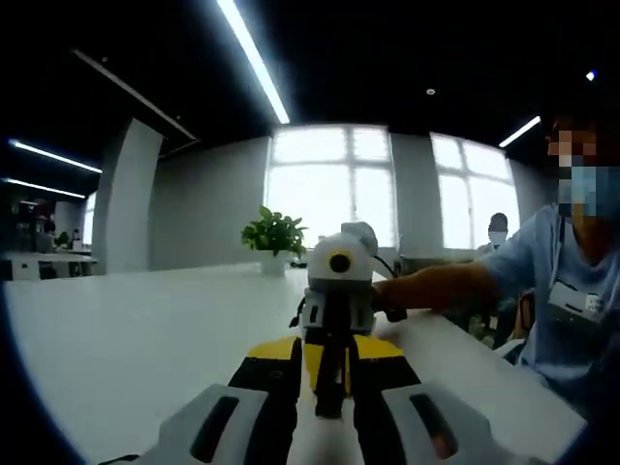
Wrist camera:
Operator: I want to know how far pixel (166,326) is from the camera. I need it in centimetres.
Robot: 25.2 cm
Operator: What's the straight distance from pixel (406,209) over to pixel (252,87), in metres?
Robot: 2.594 m
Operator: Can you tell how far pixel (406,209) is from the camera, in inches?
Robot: 96.8 in
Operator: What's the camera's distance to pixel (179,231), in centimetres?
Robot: 276.2 cm
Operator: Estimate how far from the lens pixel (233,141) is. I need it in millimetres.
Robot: 2774 mm
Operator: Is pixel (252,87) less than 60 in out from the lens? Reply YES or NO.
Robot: NO
